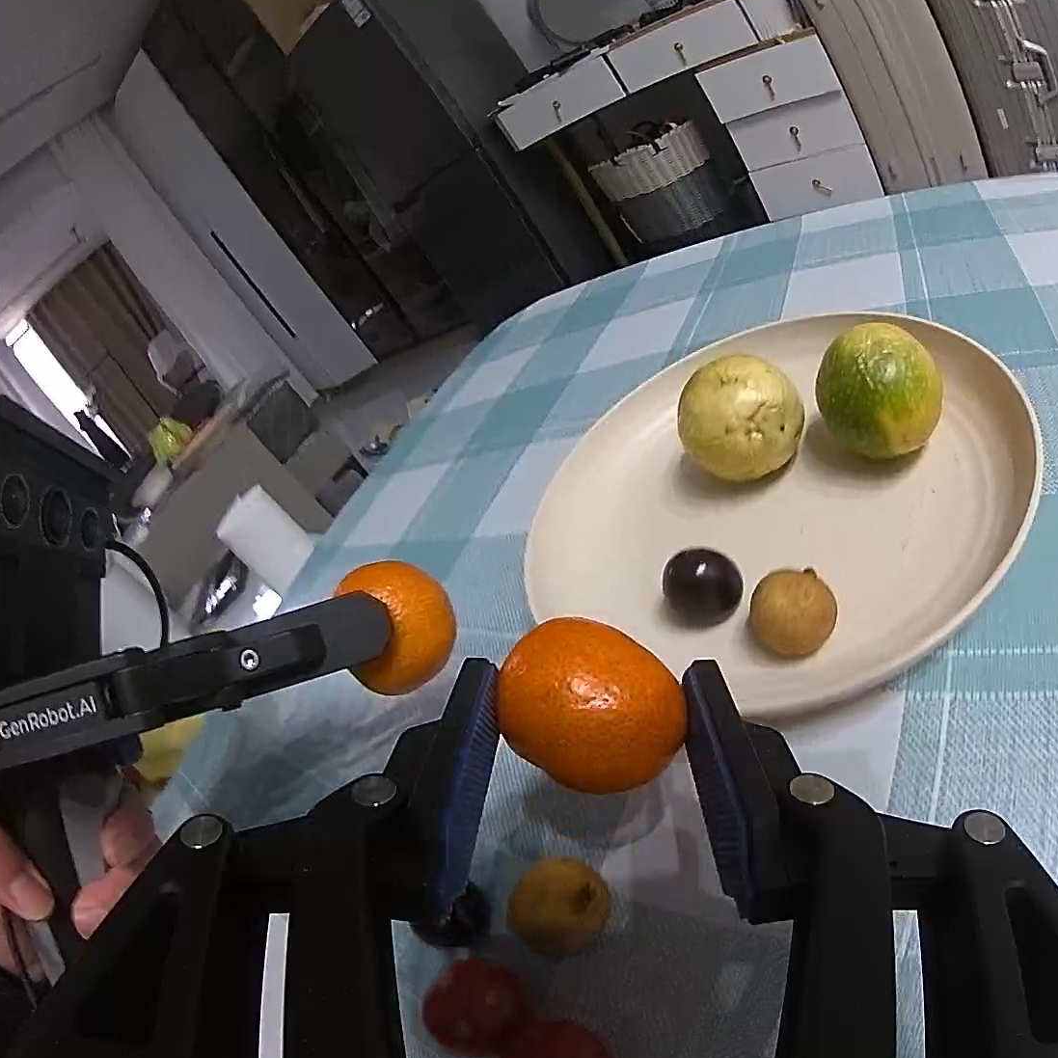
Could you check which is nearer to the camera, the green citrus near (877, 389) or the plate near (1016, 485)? plate
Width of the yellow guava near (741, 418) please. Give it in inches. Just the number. 1.9
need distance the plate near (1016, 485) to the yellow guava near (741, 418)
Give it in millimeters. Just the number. 101
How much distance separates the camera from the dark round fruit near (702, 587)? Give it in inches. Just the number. 7.5
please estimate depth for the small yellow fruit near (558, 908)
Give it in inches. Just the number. 5.3
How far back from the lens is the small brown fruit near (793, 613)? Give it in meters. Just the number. 0.160
